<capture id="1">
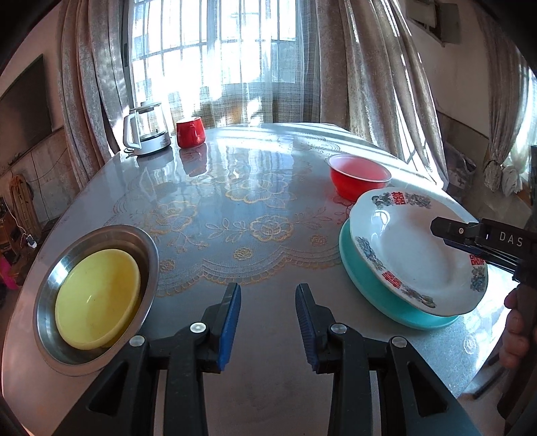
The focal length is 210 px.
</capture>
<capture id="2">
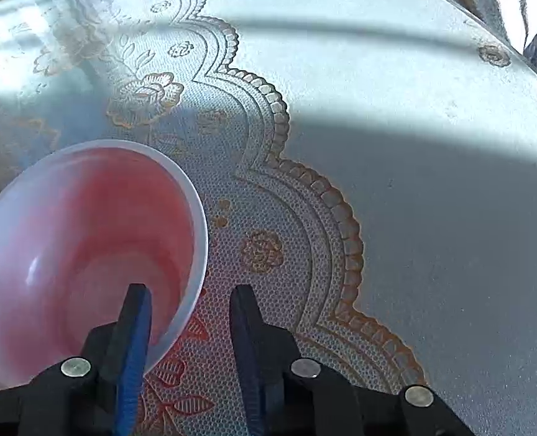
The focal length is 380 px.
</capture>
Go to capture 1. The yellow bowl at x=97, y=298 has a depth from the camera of 169mm.
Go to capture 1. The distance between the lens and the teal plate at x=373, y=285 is 186mm.
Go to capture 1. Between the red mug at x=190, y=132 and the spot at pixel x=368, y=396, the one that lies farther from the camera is the red mug at x=190, y=132.
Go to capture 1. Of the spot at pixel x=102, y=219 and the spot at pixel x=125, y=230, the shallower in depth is the spot at pixel x=125, y=230.
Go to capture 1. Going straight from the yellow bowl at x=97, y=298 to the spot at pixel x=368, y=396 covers 259mm.
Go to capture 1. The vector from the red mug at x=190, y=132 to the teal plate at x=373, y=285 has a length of 590mm.
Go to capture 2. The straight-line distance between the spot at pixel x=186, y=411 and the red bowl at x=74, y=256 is 97mm.
